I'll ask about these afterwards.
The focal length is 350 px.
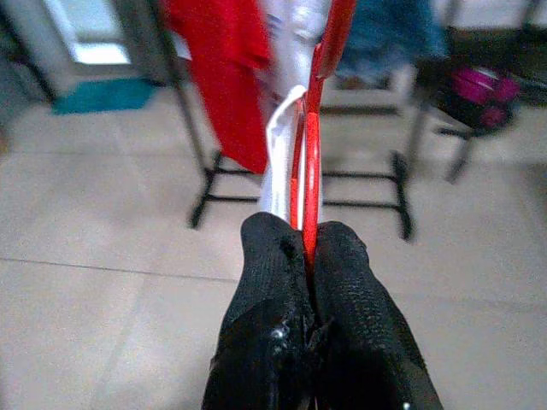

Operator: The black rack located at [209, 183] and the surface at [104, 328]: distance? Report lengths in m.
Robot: 0.492 metres
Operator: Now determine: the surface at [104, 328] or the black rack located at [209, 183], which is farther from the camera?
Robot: the black rack located at [209, 183]
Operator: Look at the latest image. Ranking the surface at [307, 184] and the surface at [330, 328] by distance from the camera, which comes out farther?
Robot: the surface at [307, 184]
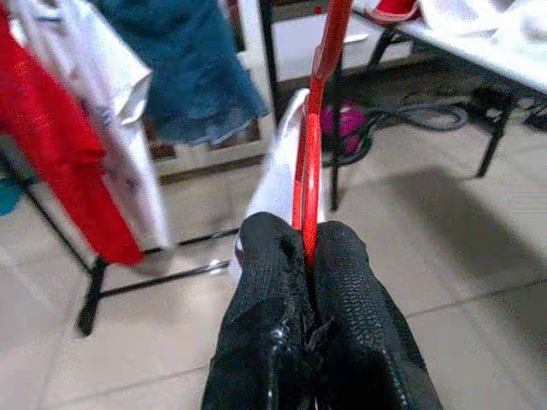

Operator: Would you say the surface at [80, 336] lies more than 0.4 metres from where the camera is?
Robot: yes
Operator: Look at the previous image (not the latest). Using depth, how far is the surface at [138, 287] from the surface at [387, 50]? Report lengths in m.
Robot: 0.811 metres
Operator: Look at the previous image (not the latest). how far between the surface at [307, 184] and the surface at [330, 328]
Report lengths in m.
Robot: 0.040 metres
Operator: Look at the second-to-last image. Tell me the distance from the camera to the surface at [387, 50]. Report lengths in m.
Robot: 0.684 metres
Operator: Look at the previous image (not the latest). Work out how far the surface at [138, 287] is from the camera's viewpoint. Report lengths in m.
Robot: 0.902 metres
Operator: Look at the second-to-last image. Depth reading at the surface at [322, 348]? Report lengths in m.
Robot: 0.060 metres
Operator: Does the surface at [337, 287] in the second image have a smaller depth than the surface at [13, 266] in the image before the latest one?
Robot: yes
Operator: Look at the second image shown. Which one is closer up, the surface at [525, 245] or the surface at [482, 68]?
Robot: the surface at [482, 68]
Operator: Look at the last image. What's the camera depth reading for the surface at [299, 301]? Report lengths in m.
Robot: 0.063 metres
